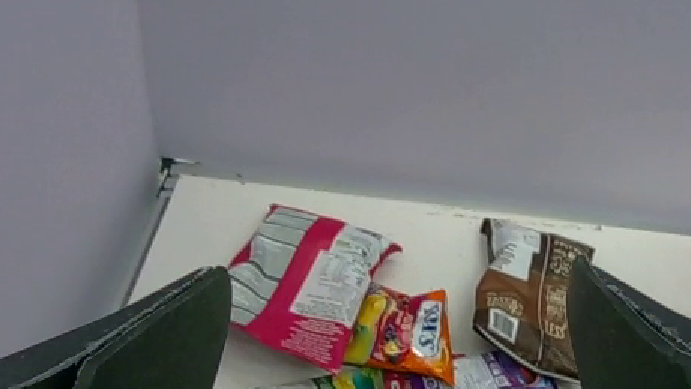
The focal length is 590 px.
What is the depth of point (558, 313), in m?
0.75
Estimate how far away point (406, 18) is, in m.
0.75
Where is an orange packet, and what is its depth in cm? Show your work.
Location: (401, 332)
Edge pixels: (357, 319), (449, 338)
Apparent size = sqrt((449 - 357)^2 + (338 - 319)^2) = 94 px
Real size ≈ 11.3 cm
Distance = focal length * real size / apparent size = 590 * 11.3 / 94 = 70.9 cm
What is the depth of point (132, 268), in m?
0.75
